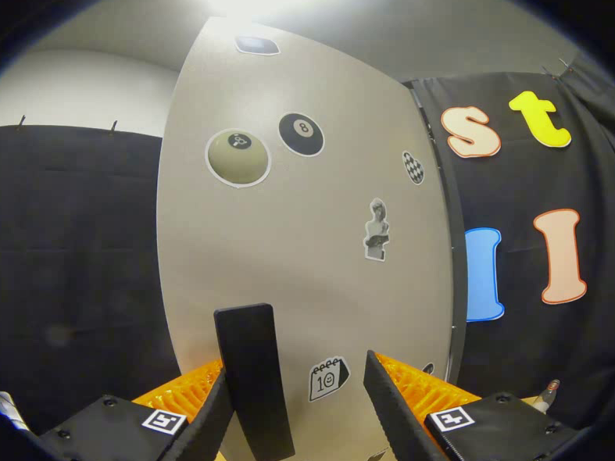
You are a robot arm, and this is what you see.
camera-to-point <476, 150> distance	658mm
viewer distance to point <112, 198>	888mm
viewer distance to point <132, 168>	996mm
range point <509, 233> to point <132, 168>	1527mm
estimated depth of point <150, 243>	993mm
lens-to-point <509, 233> distance	575mm
